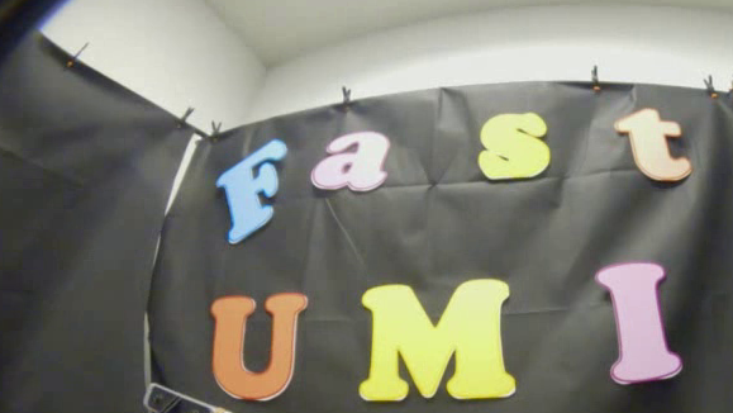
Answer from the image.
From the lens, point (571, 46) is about 5.0 feet away.
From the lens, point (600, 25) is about 5.2 feet away.
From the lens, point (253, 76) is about 7.4 feet away.
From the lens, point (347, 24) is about 7.1 feet away.
